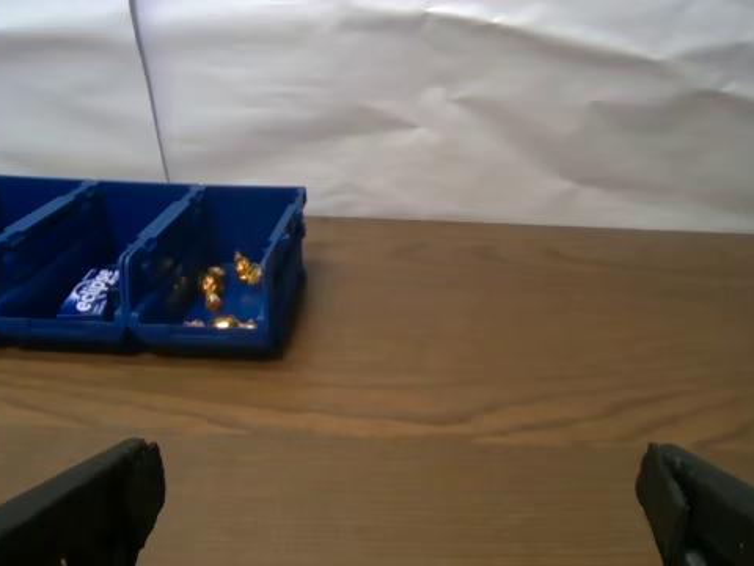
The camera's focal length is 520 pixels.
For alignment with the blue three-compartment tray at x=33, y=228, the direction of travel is left.
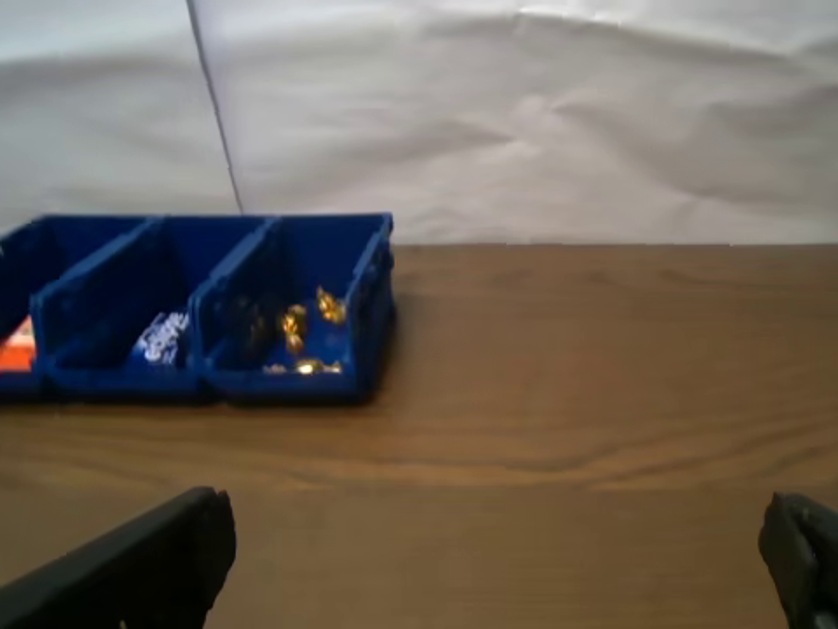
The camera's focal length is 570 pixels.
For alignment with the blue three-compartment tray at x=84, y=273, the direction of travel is left.
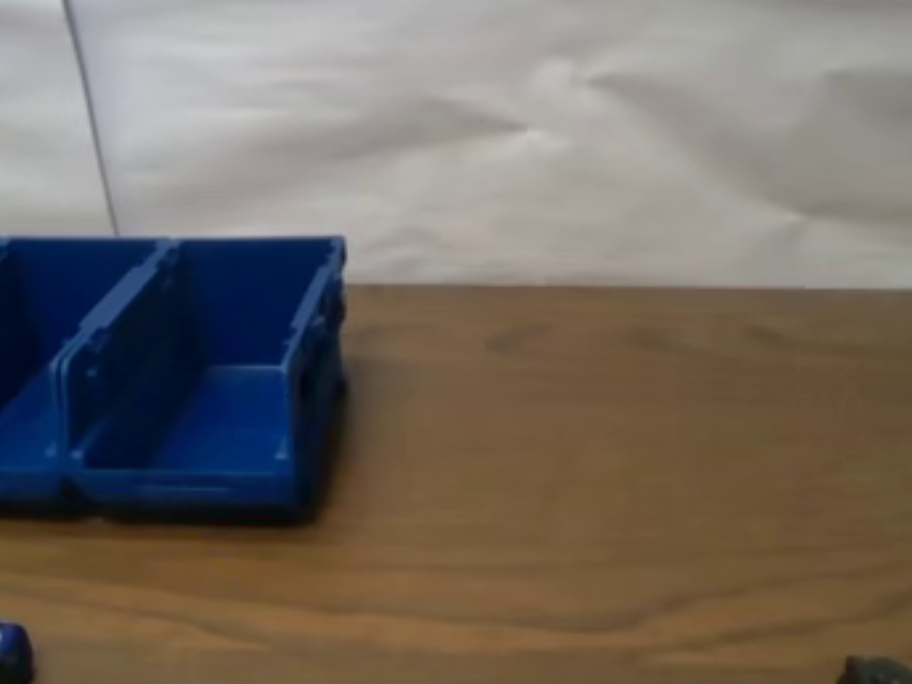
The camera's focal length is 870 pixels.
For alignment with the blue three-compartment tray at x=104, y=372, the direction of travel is left.
